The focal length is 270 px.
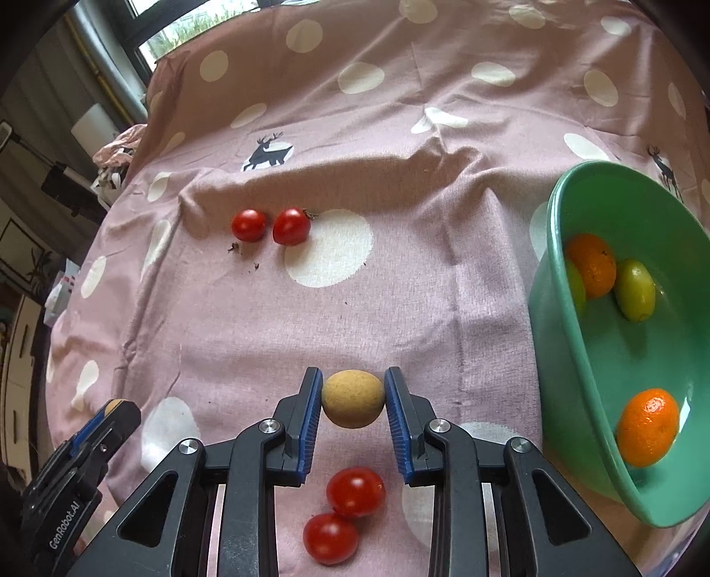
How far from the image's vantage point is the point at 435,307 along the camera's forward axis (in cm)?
15.1

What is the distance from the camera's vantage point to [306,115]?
30.1 cm

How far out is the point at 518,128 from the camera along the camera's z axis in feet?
0.732

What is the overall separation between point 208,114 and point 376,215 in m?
0.452

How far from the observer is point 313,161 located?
7.93 inches

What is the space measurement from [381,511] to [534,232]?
199mm

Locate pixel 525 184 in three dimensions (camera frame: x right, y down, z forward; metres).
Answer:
(0.123, -0.086, 0.156)

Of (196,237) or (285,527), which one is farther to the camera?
(196,237)

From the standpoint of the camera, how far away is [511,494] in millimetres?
51

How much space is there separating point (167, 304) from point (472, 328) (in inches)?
9.28

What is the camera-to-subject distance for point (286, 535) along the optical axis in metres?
0.111

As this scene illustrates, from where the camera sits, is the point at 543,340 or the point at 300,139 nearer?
the point at 543,340

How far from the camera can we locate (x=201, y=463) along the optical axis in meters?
0.059

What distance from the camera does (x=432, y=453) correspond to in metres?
0.070

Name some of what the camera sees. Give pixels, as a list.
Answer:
- green fruit (634, 291)
- green bowl (550, 266)

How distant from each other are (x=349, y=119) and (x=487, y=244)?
242mm

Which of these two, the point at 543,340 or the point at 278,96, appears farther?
the point at 278,96

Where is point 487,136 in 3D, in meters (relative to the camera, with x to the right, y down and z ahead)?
(0.134, -0.169, 0.213)
